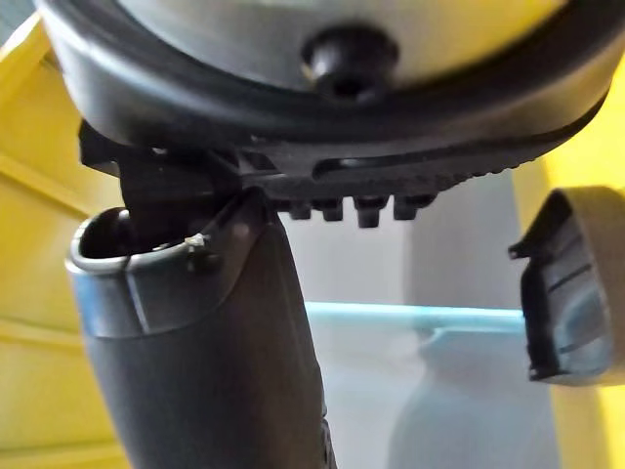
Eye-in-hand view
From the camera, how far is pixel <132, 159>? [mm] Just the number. 63
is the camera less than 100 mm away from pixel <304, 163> yes
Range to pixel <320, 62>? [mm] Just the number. 48
